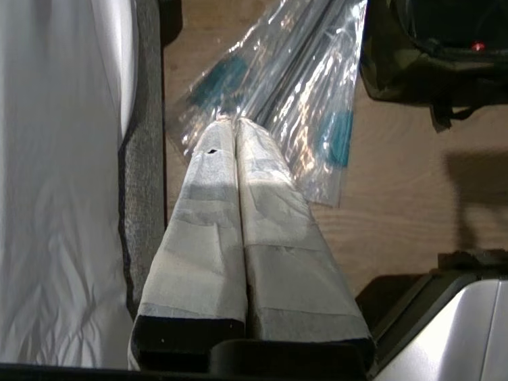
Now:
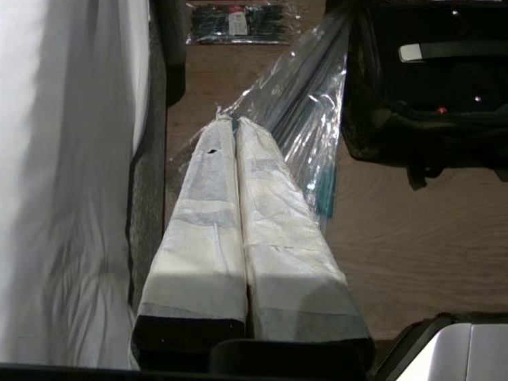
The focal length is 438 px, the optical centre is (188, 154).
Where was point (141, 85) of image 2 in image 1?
[125, 57]
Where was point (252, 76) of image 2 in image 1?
[258, 7]
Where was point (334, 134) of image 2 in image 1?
[352, 74]
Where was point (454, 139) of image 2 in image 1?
[490, 79]
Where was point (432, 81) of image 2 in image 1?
[470, 11]
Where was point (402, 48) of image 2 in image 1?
out of view
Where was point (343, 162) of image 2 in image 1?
[360, 103]
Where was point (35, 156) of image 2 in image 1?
out of view
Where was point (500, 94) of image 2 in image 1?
out of view
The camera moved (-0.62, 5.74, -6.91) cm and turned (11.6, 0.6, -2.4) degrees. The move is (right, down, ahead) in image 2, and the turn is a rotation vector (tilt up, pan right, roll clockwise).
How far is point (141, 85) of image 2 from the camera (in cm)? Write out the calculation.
Same point in image 1: (125, 57)
Lens distortion: small
With the camera's turn undone = (125, 57) rotated by (-11.6, -0.6, 2.4) degrees = (124, 145)
Shift in y = 145 − 85 = 60 px
Pixels from centre = 145 − 154 = -9 px
Depth = (focal length × move down − pixels from centre × move ahead) ÷ shift = (438 × 5.74 − (-9) × (-6.91)) ÷ 60 = (2514.12 − 62.19) ÷ 60 = 2451.93 ÷ 60 = 40.9 cm
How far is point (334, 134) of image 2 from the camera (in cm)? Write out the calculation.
Same point in image 1: (352, 74)
Lens distortion: small
With the camera's turn undone = (352, 74) rotated by (-11.6, -0.6, 2.4) degrees = (346, 170)
Shift in y = 170 − 134 = 36 px
Pixels from centre = 170 − 154 = 16 px
Depth = (focal length × move down − pixels from centre × move ahead) ÷ shift = (438 × 5.74 − 16 × (-6.91)) ÷ 36 = (2514.12 − (-110.56)) ÷ 36 = 2624.68 ÷ 36 = 72.9 cm
